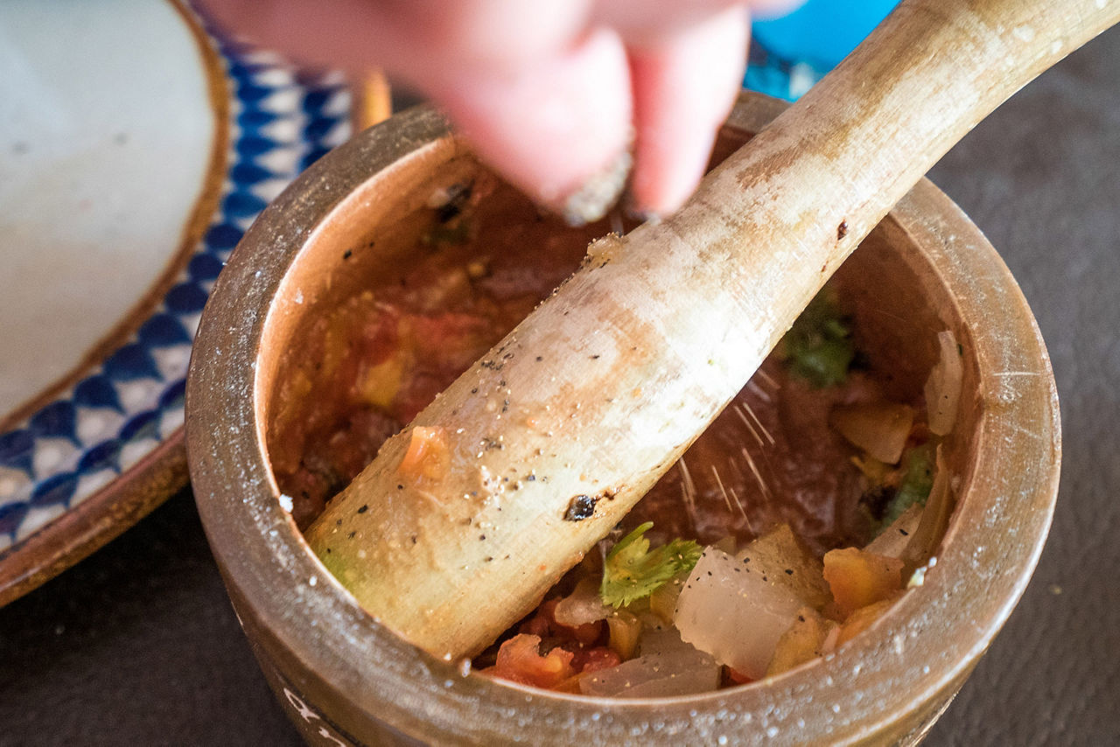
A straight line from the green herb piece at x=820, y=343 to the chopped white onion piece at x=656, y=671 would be 3.0 in long.
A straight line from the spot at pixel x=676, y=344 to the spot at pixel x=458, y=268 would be 2.6 in long.
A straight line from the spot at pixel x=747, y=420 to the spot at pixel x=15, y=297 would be 6.1 in long.
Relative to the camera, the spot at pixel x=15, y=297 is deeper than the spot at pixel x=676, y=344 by 3.3 in.
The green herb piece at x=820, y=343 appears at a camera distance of 9.4 in.
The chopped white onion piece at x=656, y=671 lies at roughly 7.5 in from the camera.
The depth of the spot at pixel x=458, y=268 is 9.8 in.
